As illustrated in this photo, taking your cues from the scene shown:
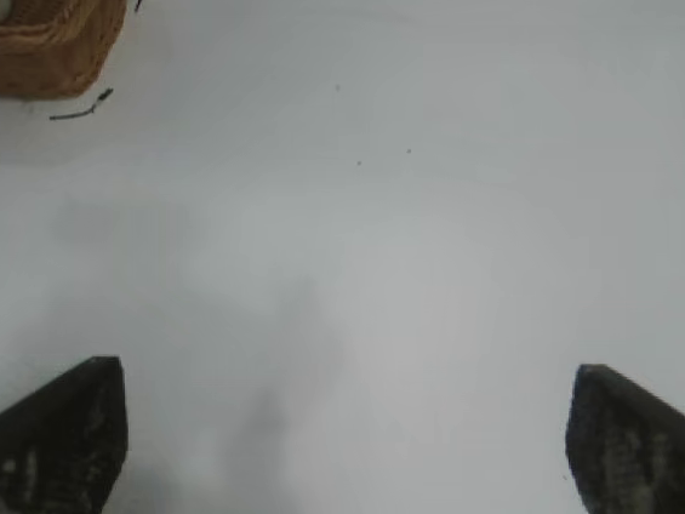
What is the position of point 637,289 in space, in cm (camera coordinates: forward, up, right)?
(37.3, -1.9, 17.6)

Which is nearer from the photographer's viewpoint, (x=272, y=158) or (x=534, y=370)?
(x=534, y=370)

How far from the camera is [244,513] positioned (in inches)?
12.21

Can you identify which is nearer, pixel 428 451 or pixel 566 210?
pixel 428 451

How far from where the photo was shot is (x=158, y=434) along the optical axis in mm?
330

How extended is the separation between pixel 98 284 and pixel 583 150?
1.076 ft

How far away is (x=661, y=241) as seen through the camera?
0.390 m

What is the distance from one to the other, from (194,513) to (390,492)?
97 millimetres

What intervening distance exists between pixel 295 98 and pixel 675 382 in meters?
0.306

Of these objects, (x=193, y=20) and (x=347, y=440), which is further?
(x=193, y=20)

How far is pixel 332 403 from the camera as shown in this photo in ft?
1.112

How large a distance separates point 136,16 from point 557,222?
361 millimetres

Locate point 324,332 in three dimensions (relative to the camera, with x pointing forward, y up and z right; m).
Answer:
(0.361, -0.044, -0.011)

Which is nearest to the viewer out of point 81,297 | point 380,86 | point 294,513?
point 294,513

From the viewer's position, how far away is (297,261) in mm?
386

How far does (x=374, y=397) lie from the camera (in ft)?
1.118

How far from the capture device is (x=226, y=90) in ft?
1.503

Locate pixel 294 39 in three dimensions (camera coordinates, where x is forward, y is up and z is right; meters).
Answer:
(0.485, 0.170, -0.038)

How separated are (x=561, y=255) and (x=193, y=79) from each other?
0.291m

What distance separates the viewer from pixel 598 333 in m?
0.359

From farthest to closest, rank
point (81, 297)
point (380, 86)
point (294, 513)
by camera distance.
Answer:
point (380, 86) > point (81, 297) > point (294, 513)

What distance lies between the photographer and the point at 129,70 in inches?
18.42

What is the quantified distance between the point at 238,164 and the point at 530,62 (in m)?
0.234
